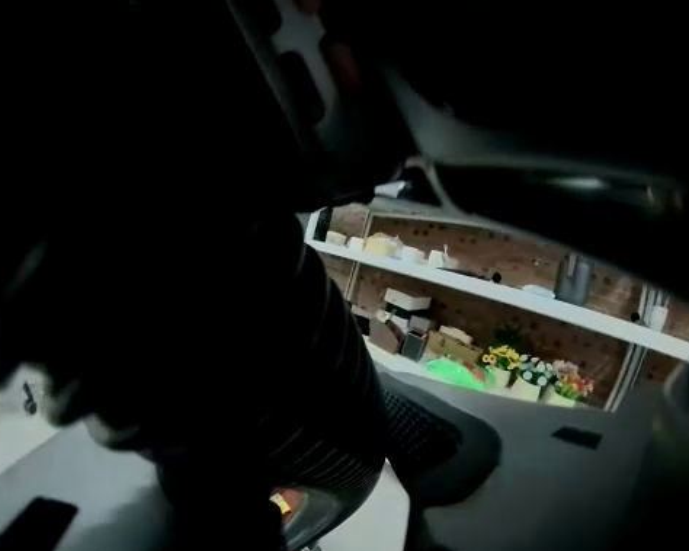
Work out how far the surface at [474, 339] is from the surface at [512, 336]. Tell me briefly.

I get 0.36 meters.

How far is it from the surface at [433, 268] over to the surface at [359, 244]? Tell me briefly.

I'd say 0.45 meters.

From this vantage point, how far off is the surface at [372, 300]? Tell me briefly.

Approximately 1.85 meters.

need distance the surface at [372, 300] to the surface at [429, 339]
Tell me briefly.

It's about 0.70 meters.

